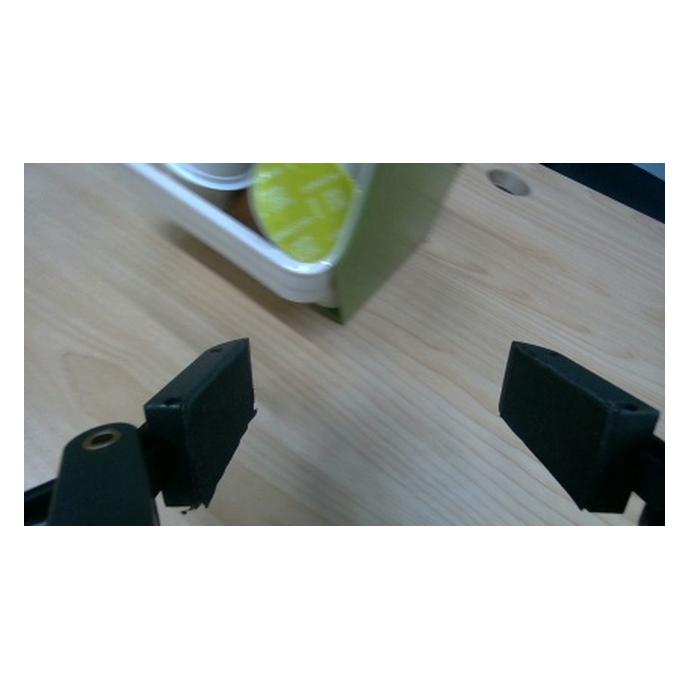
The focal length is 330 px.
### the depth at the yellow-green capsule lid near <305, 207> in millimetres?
Around 137 mm.

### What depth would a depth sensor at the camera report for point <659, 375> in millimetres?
Around 229 mm.

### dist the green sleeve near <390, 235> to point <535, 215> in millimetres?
Around 236 mm.

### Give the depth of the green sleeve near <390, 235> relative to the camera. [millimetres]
Around 168 mm.

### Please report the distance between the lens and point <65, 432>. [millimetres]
Around 135 mm.

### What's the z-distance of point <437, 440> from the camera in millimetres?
Around 168 mm.

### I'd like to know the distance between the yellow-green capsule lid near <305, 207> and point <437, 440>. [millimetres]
Around 128 mm.

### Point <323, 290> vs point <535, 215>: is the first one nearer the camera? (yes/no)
Yes.

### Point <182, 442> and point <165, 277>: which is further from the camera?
Point <165, 277>.

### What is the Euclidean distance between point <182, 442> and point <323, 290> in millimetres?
Around 94 mm.

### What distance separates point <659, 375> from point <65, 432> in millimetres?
Around 350 mm.

